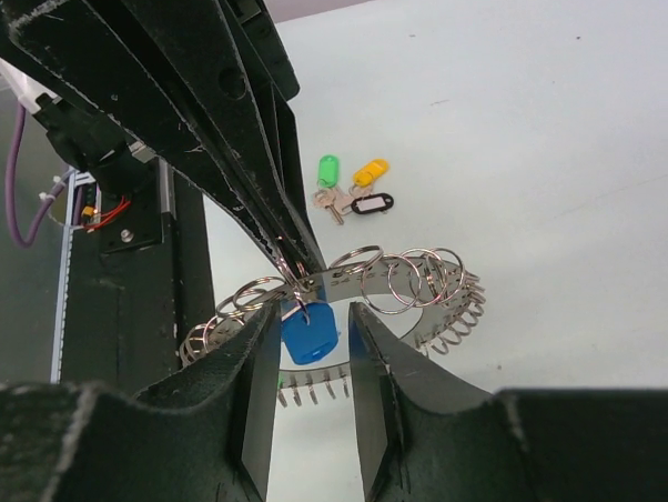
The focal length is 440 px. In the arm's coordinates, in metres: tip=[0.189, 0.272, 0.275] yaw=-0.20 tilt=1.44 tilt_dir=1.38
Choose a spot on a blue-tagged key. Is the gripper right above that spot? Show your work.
Blue-tagged key: pixel (311, 339)
Spot straight below the gripper: (321, 339)
Gap right in the image ≈ -0.004 m
Gap up in the image ≈ 0.000 m
Image right, in the arm's axes = (cos(yaw), sin(yaw)) = (cos(-0.20), sin(-0.20)) = (0.980, -0.199)
Image up, in the arm's axes = (-sin(yaw), cos(yaw)) = (0.199, 0.980)
Move = gap right · image right + gap up · image up = -0.004 · (0.980, -0.199) + 0.000 · (0.199, 0.980) = (-0.004, 0.001) m
New position = tip + move = (0.189, 0.272) + (-0.004, 0.001) = (0.185, 0.273) m
Length of the move = √((-0.004)² + 0.001²) = 0.004 m
Lined up (within 0.02 m)? 0.004 < 0.02, so yes
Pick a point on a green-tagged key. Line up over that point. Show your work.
Green-tagged key: pixel (329, 167)
Spot straight below the gripper: (321, 339)
Gap right in the image ≈ -0.006 m
Gap up in the image ≈ 0.294 m
Image right, in the arm's axes = (cos(yaw), sin(yaw)) = (cos(-0.20), sin(-0.20)) = (0.980, -0.199)
Image up, in the arm's axes = (-sin(yaw), cos(yaw)) = (0.199, 0.980)
Move = gap right · image right + gap up · image up = -0.006 · (0.980, -0.199) + 0.294 · (0.199, 0.980) = (0.053, 0.289) m
New position = tip + move = (0.189, 0.272) + (0.053, 0.289) = (0.242, 0.561) m
Length of the move = √(0.053² + 0.289²) = 0.294 m
Lined up to begin with (within 0.02 m)? 0.294 ≥ 0.02, so no
